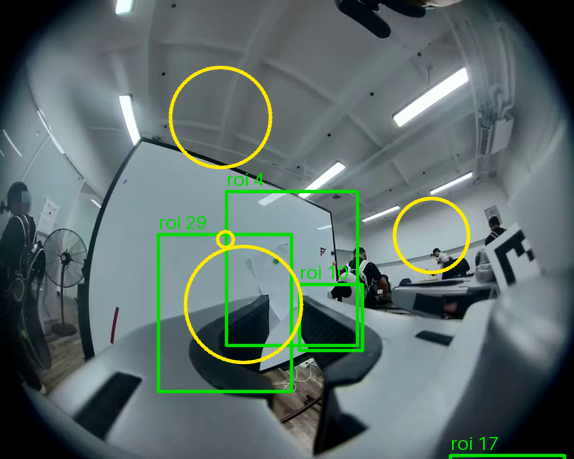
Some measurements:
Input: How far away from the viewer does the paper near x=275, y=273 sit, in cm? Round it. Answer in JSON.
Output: {"answer_cm": 59}
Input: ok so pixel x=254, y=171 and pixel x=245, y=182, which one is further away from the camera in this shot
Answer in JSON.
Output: {"answer": "pixel x=254, y=171"}
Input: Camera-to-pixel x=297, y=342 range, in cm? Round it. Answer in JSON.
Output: {"answer_cm": 54}
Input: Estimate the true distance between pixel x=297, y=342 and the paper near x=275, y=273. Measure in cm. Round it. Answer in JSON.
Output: {"answer_cm": 37}
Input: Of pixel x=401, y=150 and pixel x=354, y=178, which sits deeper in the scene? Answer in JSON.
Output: {"answer": "pixel x=354, y=178"}
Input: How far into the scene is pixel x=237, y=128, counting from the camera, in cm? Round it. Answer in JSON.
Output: {"answer_cm": 231}
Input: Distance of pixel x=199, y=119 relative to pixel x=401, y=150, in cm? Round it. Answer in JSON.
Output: {"answer_cm": 419}
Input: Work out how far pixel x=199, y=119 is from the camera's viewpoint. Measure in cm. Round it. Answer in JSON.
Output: {"answer_cm": 194}
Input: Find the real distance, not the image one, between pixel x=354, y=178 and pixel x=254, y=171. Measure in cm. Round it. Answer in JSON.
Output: {"answer_cm": 277}
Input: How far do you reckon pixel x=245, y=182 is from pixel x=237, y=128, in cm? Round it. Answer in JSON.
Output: {"answer_cm": 262}
